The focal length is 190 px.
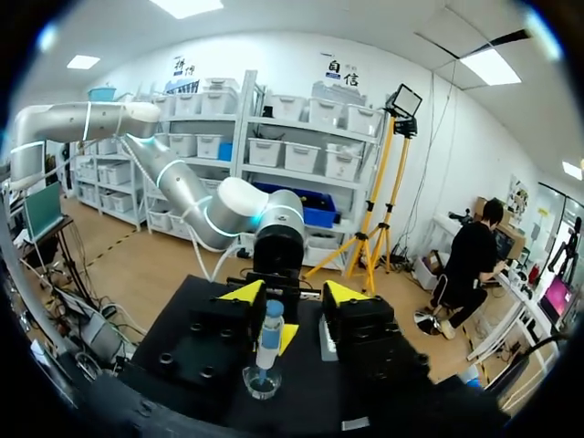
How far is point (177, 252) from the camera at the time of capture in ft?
5.68

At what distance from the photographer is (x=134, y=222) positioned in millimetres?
1851

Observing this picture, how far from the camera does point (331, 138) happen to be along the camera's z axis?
1752 millimetres

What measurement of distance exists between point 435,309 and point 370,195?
128.3 cm

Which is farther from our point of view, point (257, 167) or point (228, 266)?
point (228, 266)

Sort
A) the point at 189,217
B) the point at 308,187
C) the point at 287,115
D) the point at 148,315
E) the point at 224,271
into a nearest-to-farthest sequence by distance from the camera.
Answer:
1. the point at 189,217
2. the point at 148,315
3. the point at 287,115
4. the point at 224,271
5. the point at 308,187

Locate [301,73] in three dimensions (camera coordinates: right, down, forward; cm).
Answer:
(6.0, -152.1, 168.0)

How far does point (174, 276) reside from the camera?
4.679ft

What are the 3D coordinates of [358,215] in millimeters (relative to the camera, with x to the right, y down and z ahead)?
(652, 16, 1952)

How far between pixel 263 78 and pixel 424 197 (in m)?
2.42

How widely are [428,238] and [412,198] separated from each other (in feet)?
2.01

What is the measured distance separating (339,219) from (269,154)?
0.86 meters

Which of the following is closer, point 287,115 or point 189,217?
point 189,217

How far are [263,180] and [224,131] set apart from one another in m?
0.72

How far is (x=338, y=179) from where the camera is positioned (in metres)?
1.57

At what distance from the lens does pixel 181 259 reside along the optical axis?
1648 mm

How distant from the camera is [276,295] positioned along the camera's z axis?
0.22 meters

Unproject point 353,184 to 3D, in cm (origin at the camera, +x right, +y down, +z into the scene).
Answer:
(48.6, -24.9, 156.5)

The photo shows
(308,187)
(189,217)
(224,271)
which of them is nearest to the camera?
(189,217)

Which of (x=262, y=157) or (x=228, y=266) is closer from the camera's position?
(x=262, y=157)

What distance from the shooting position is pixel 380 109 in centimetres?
139.7

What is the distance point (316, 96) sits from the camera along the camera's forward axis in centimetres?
175.7

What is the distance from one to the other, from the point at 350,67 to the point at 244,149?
4.929ft
